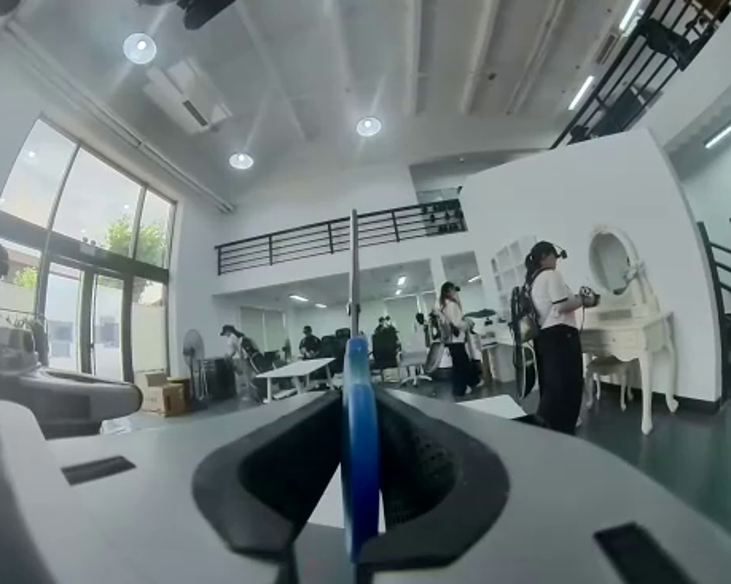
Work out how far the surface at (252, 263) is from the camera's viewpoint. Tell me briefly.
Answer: Estimated at 17.3 ft.
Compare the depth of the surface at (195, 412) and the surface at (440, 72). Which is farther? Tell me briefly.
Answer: Farther: the surface at (440, 72)
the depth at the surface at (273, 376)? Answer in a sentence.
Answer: It's roughly 7.7 ft from the lens.
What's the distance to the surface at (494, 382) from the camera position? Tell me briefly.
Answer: Roughly 10.1 ft.
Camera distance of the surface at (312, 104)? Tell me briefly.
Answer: Around 13.8 ft.
